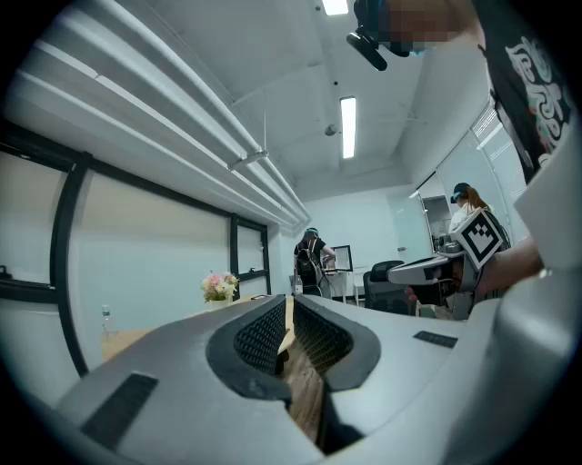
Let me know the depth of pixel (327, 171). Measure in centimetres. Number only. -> 359.2
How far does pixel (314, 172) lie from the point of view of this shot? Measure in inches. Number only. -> 140.7
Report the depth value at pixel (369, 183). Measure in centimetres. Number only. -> 313.7
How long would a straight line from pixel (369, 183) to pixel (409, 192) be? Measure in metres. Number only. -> 1.053
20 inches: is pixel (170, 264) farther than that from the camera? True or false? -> True
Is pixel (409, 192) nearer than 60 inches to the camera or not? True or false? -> False
